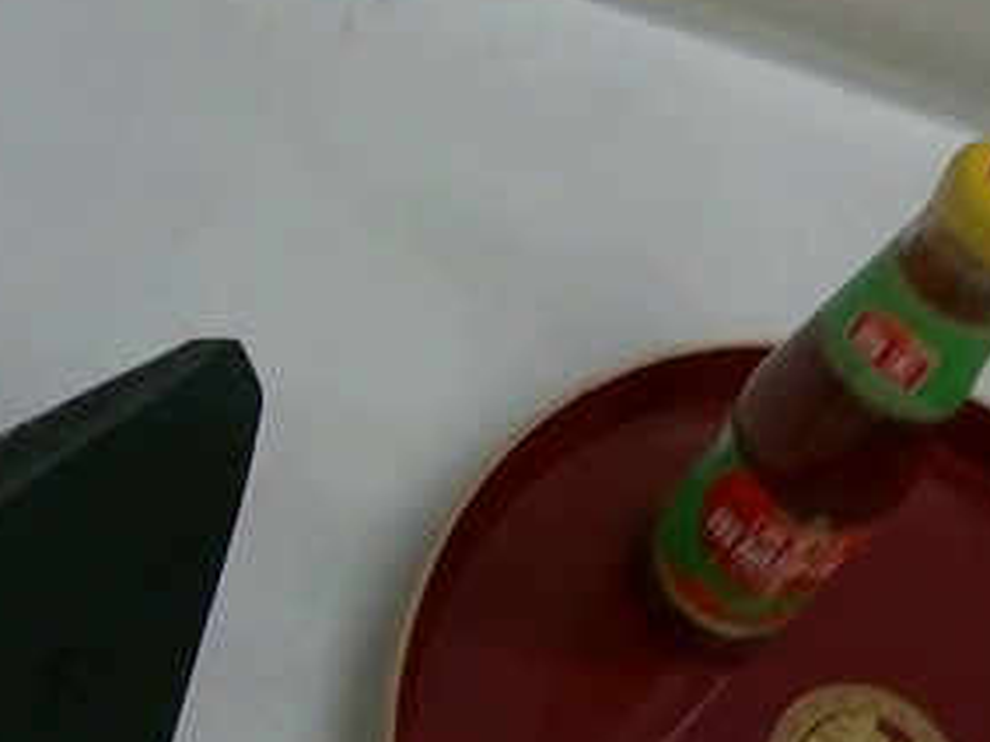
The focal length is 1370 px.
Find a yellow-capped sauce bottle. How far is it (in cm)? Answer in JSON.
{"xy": [816, 453], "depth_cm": 34.6}
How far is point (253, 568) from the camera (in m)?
0.384
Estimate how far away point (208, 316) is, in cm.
43.1
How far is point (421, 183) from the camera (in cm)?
50.0
